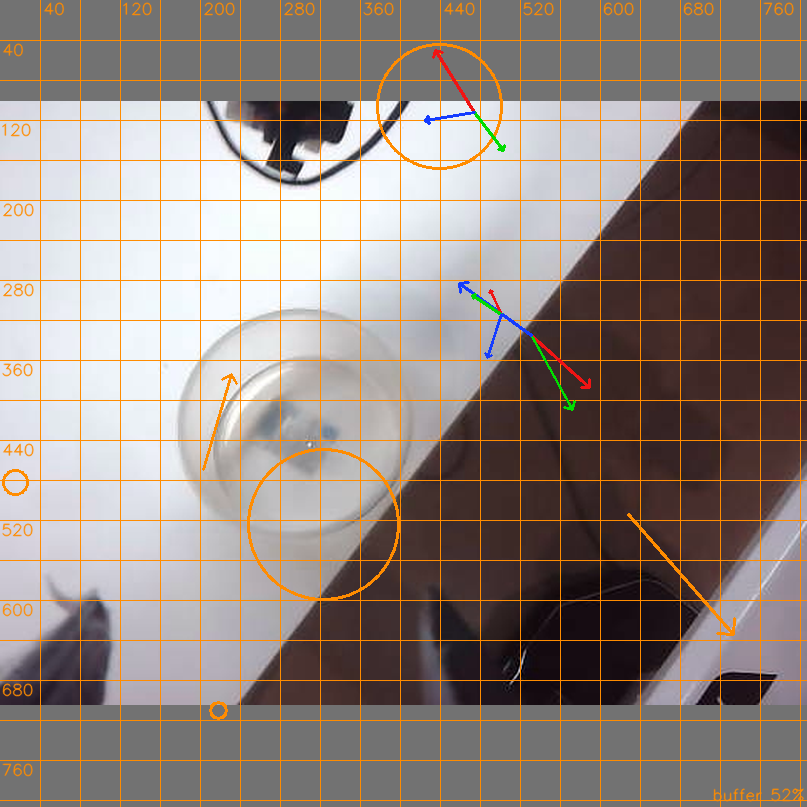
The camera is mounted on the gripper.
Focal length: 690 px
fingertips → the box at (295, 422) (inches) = 17.1
